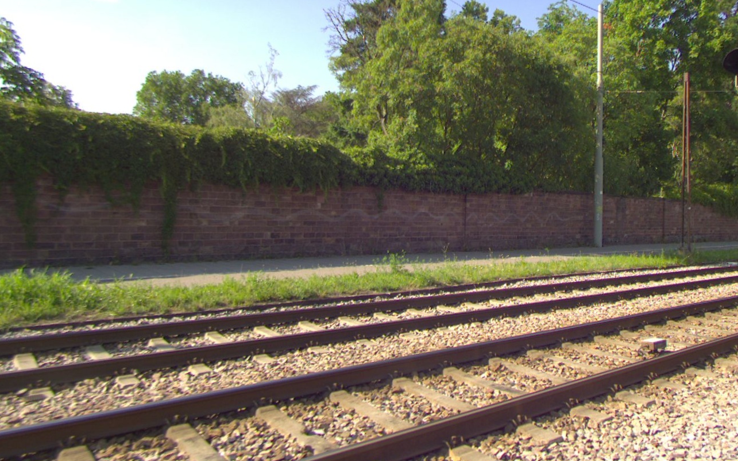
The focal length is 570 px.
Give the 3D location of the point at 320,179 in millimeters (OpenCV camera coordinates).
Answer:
(-1316, -1372, 16078)

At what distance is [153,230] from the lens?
46.1 feet

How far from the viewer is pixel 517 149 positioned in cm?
2103

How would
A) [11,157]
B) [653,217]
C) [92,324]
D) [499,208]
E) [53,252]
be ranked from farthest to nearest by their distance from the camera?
[653,217]
[499,208]
[53,252]
[11,157]
[92,324]

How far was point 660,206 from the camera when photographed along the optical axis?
92.6 feet

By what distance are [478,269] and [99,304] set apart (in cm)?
804

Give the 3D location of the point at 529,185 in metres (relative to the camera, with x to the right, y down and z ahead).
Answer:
(6.30, -1.70, 21.77)

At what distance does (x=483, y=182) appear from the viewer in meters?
19.9

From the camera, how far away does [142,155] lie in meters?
13.5

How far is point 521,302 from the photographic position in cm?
1029

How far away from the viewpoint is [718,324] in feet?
26.3

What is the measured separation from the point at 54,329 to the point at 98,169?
634cm

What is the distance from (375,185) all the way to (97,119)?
7.61m

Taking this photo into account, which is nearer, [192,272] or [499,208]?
[192,272]

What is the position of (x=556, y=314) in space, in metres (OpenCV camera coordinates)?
(2.90, 1.26, 8.58)

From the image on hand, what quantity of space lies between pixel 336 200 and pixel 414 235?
10.6 feet

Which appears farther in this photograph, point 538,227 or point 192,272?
point 538,227

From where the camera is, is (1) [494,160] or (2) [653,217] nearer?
(1) [494,160]

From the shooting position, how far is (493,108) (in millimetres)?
18438

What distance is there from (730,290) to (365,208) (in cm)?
1004

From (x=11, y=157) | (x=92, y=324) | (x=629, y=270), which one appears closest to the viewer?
(x=92, y=324)

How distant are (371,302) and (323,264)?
183 inches

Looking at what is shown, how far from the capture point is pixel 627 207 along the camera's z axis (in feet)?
86.7
